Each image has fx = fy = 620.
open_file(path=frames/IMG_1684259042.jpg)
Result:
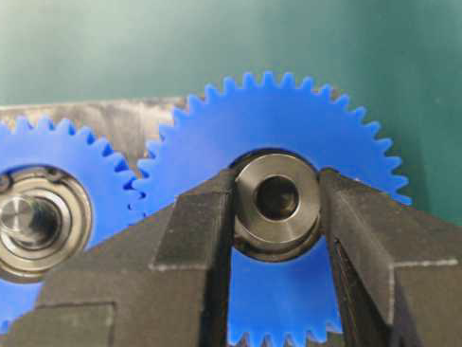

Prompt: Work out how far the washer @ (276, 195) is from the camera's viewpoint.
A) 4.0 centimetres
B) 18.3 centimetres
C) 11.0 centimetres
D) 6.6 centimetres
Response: B)

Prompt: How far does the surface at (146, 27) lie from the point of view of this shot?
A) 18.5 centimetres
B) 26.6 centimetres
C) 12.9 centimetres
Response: B)

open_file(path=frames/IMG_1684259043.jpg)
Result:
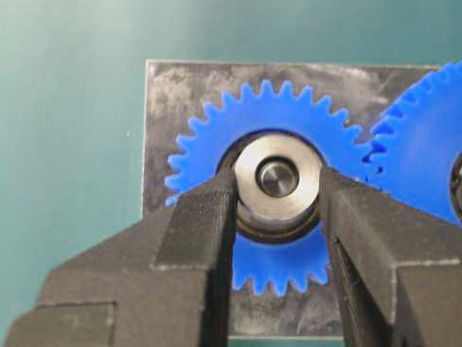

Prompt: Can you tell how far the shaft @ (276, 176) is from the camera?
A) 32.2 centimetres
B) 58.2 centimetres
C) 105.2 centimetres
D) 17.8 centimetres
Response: D)

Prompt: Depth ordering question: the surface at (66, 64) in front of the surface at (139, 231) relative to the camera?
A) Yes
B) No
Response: B)

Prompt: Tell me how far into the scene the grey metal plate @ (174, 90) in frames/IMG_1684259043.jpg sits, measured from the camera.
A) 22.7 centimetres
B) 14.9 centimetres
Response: A)

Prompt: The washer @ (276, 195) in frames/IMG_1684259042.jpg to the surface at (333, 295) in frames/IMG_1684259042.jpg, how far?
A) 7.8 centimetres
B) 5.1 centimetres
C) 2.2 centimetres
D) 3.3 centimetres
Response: D)

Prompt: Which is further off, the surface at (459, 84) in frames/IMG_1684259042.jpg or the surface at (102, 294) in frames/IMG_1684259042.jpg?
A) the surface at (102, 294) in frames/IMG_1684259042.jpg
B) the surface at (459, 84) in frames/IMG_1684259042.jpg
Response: B)

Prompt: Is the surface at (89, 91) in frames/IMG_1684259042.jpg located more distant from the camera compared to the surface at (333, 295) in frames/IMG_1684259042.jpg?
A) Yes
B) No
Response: A)

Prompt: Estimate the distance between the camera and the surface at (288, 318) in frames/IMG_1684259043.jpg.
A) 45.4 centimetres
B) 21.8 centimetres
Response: B)

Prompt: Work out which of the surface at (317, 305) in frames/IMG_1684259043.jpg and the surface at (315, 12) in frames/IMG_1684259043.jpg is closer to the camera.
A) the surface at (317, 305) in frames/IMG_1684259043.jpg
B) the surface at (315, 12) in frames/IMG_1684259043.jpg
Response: A)

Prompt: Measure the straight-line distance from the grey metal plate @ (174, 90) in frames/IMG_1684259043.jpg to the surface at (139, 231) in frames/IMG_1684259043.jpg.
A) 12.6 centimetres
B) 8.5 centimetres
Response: A)

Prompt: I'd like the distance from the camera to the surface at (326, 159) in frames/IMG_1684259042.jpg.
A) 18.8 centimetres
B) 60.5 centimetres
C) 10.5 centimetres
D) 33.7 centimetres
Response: A)

